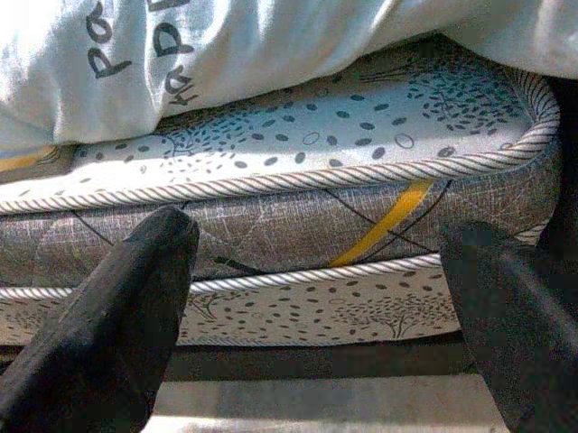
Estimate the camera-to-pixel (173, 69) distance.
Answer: It's 7.1 inches away.
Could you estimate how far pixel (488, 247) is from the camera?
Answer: 3.1 inches or so.
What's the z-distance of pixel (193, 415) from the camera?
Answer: About 21.3 inches from the camera.
